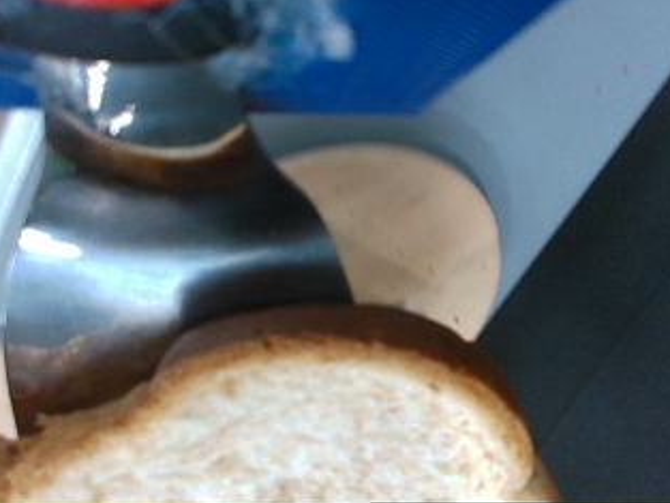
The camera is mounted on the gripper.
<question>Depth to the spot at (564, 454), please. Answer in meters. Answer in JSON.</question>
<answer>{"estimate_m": 0.376}</answer>
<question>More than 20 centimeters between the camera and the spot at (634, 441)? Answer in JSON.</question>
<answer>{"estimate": true}</answer>
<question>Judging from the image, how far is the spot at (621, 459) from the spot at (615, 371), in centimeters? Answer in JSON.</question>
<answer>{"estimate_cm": 4.7}</answer>
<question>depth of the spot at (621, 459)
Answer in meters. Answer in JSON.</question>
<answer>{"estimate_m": 0.350}</answer>
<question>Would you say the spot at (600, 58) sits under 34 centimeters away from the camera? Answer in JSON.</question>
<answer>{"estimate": true}</answer>
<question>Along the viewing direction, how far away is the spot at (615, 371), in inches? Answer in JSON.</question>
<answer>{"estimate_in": 14.5}</answer>
